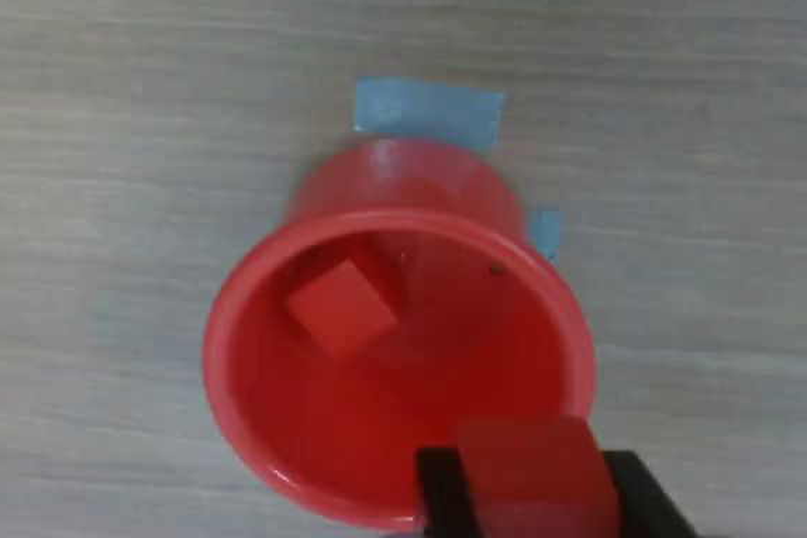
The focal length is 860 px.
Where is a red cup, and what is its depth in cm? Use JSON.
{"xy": [489, 340], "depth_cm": 26.7}
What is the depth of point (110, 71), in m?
0.26
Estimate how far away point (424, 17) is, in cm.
24.6
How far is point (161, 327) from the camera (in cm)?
29.8
